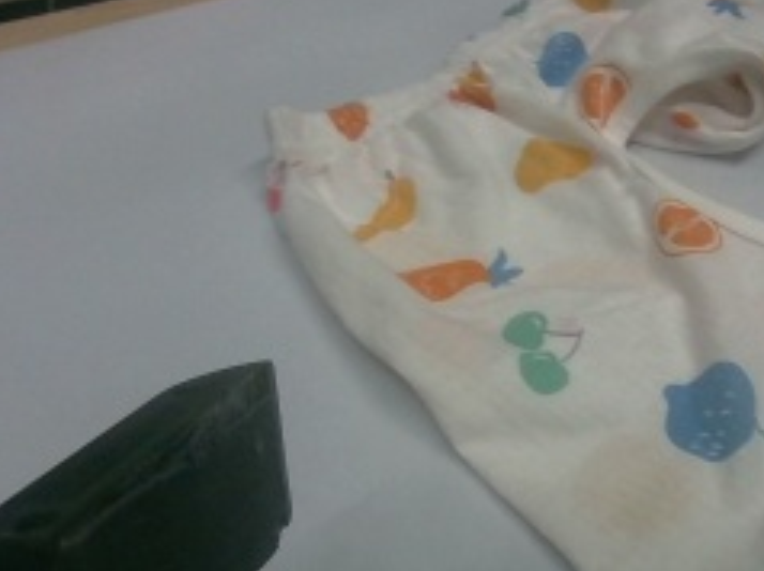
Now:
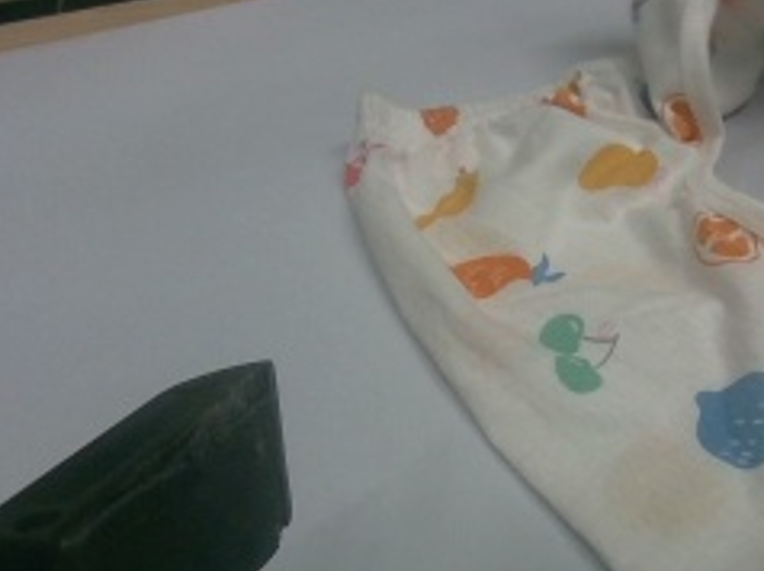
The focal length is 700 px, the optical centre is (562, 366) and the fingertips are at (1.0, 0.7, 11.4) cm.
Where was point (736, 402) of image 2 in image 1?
[704, 394]
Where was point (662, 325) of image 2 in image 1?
[626, 320]
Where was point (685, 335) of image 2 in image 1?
[649, 329]
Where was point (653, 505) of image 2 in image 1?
[622, 505]
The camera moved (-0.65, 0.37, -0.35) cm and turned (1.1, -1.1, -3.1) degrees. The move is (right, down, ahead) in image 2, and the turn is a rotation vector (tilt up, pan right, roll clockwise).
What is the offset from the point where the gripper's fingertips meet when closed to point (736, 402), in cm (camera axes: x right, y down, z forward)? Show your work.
Same point in image 1: (704, 394)
Lens distortion: small
Corrected for the turn = (704, 394) rotated by (-1.1, 1.1, 3.1) degrees = (716, 416)
Disparity in x = 716 - 736 = -20 px
Pixels from centre = 716 - 562 = 154 px
Depth = (focal length · move right - pixels from centre · move ahead) / disparity = (700 · (-0.65) - 154 · (-0.35)) / (-20) = (-455 - (-53.9)) / (-20) = -401.1 / (-20) = 20.1 cm
Right of the camera = (x - centre x) · depth / focal length = (736 - 562) · 20.1 / 700 = 5.0 cm
Down from the camera = (y - centre y) · depth / focal length = (402 - 366) · 20.1 / 700 = 1.0 cm
Offset = (right, down, depth) - fingertips = (5.0, 1.0, 20.1) - (1.0, 0.7, 11.4) = (4.0, 0.3, 8.7) cm
Would closing now pinch that exact spot? no
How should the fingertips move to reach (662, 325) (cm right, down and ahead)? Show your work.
Same point in image 1: (626, 320)
Lens distortion: small
Corrected for the turn = (626, 320) rotated by (-1.1, 1.1, 3.1) degrees = (642, 337)
Disparity in x = 642 - 662 = -20 px
Pixels from centre = 642 - 562 = 80 px
Depth = (focal length · move right - pixels from centre · move ahead) / disparity = (700 · (-0.65) - 80 · (-0.35)) / (-20) = (-455 - (-28)) / (-20) = -427 / (-20) = 21.4 cm
Right of the camera = (x - centre x) · depth / focal length = (662 - 562) · 21.4 / 700 = 3.1 cm
Down from the camera = (y - centre y) · depth / focal length = (325 - 366) · 21.4 / 700 = -1.3 cm
Offset = (right, down, depth) - fingertips = (3.1, -1.3, 21.4) - (1.0, 0.7, 11.4) = (2.1, -2.0, 10.0) cm
Would closing now pinch that exact spot? no
